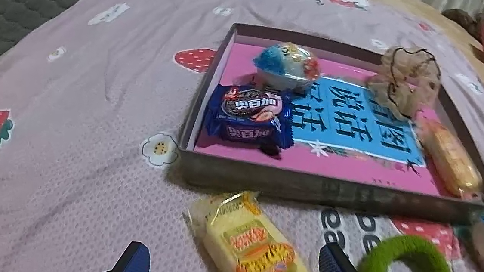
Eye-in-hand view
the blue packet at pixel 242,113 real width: 72 mm
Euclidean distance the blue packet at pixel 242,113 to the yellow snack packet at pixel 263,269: 124 mm
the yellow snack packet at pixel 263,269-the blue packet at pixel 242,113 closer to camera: the yellow snack packet
